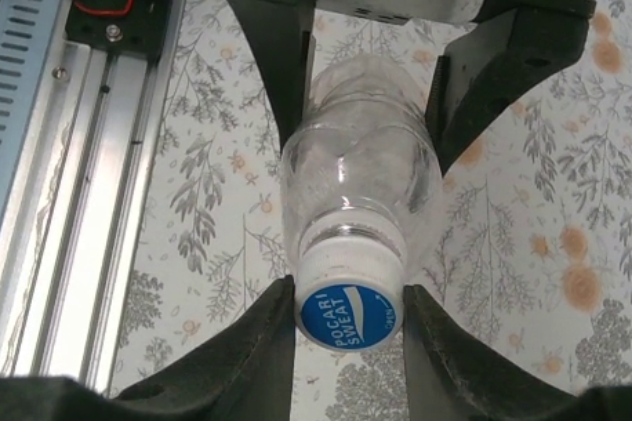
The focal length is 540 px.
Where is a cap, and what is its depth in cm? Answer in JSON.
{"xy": [349, 275], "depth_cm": 13.5}
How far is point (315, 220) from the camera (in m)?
0.158
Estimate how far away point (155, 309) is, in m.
0.383
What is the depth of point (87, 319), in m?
0.369
